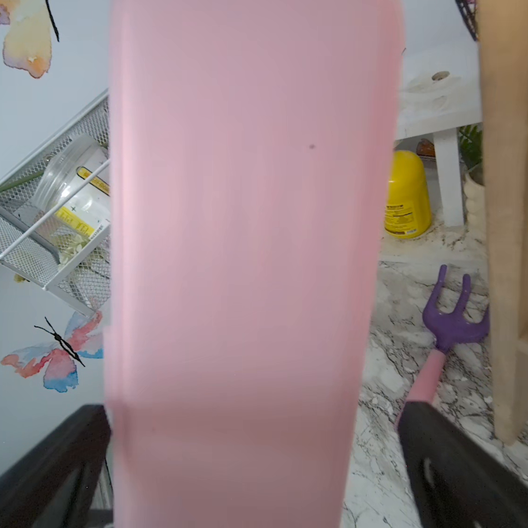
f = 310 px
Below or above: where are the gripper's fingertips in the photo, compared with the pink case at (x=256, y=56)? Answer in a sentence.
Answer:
In the photo, the gripper's fingertips are below the pink case at (x=256, y=56).
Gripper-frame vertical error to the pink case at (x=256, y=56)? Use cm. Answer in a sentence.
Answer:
Shift 9.2cm up.
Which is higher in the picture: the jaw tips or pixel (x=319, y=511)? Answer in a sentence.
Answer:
In the picture, the jaw tips appear higher than pixel (x=319, y=511).
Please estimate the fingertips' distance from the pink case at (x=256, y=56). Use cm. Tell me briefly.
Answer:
About 9.3cm straight-line.
